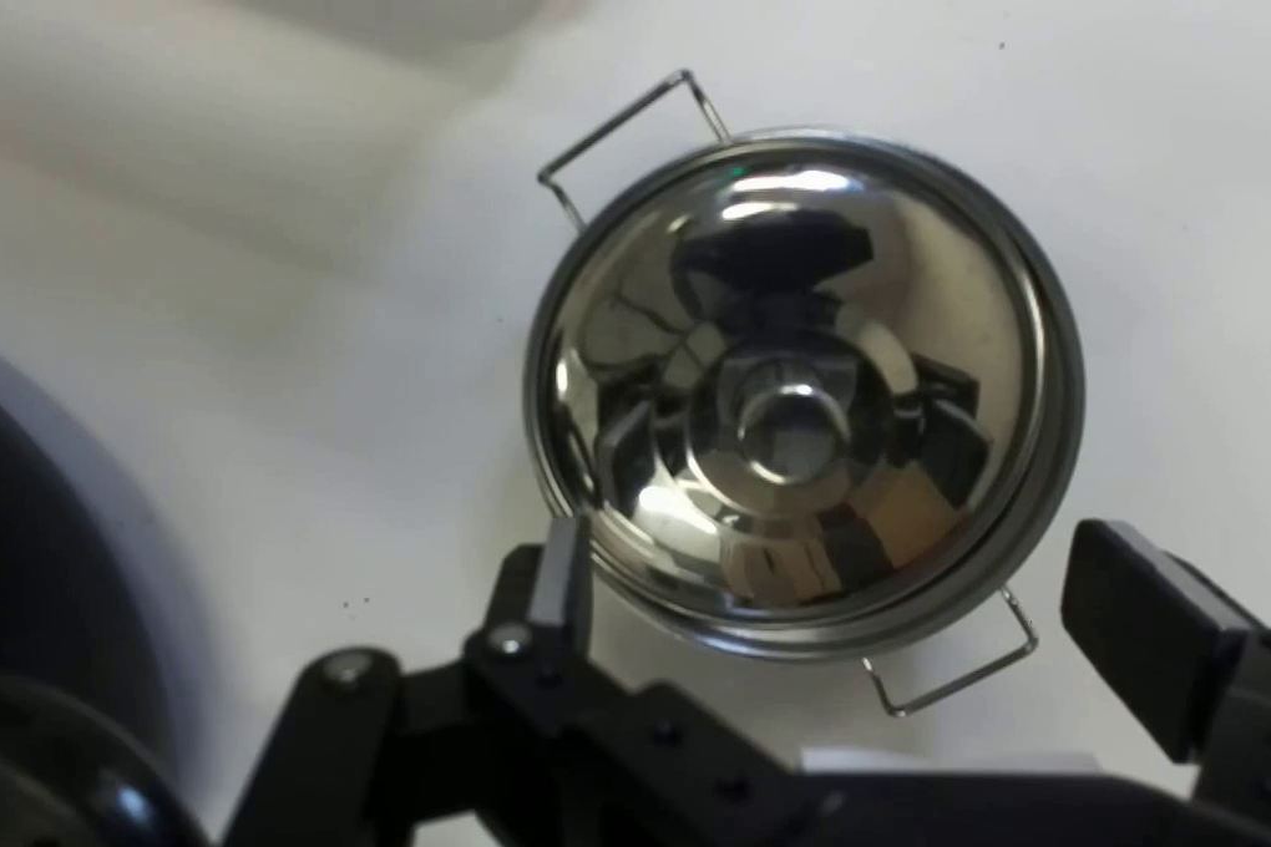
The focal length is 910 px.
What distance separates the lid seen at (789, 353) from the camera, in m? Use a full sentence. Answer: The lid seen at (789, 353) appears at a camera distance of 0.17 metres.
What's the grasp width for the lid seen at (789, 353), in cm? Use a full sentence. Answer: Width-wise, the lid seen at (789, 353) comes in at 10 centimetres.
